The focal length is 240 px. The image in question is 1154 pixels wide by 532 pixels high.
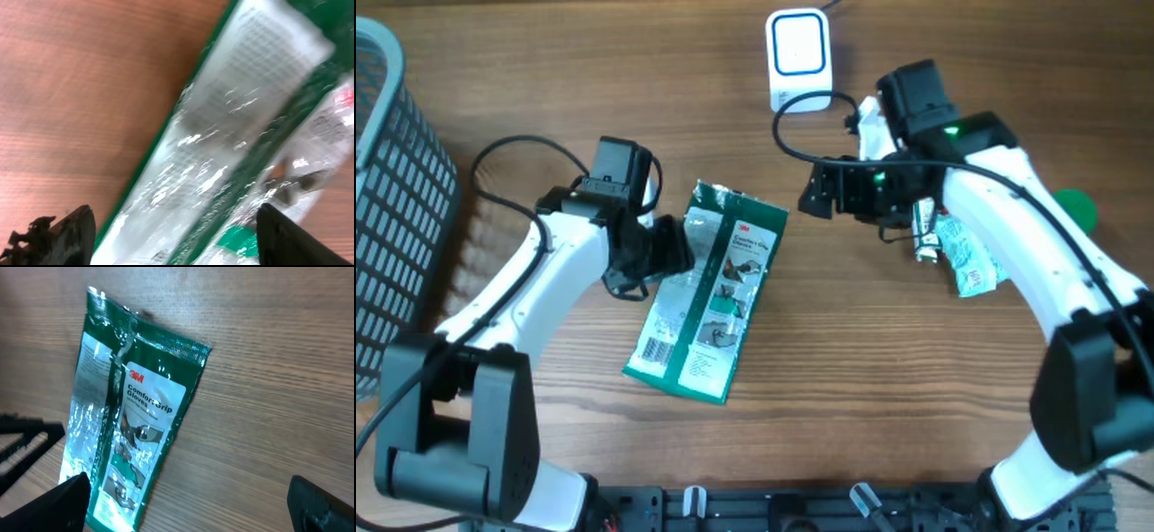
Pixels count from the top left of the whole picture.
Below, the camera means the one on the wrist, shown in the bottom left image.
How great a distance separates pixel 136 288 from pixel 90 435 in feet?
0.583

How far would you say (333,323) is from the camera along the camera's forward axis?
146 millimetres

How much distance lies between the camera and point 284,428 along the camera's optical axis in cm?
17.9

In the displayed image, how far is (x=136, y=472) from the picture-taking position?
0.901ft

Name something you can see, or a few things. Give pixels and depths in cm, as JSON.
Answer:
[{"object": "packet", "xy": [132, 421], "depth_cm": 25.7}]

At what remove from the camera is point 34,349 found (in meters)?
0.326

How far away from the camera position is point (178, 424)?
0.230 meters

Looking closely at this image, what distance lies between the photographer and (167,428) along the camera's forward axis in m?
0.238

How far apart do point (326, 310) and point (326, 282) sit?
1.6cm

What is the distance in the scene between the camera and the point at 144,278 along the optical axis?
0.211 meters

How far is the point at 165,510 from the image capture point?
0.888ft

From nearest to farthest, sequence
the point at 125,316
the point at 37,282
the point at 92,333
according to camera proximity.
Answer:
the point at 125,316, the point at 92,333, the point at 37,282

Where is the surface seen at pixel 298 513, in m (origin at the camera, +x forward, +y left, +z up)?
(0.083, -0.044, -0.041)

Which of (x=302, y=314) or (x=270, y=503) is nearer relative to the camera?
(x=302, y=314)

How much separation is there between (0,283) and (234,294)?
329 millimetres

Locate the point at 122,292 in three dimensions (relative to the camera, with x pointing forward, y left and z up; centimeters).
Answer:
(22.8, 5.2, 10.1)

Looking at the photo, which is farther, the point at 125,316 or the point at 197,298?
the point at 125,316

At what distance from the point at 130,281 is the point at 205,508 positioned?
0.231 metres
